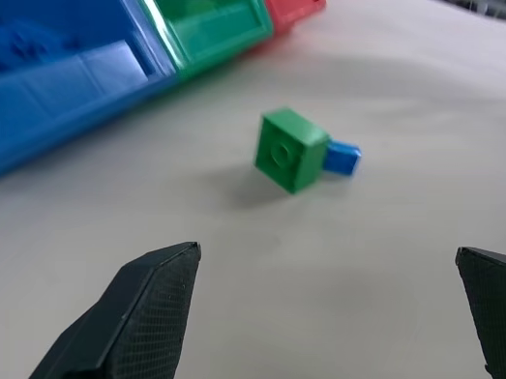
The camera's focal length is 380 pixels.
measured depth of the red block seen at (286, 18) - 11.7 in
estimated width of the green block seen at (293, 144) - 1.5 in
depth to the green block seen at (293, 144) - 7.6 in
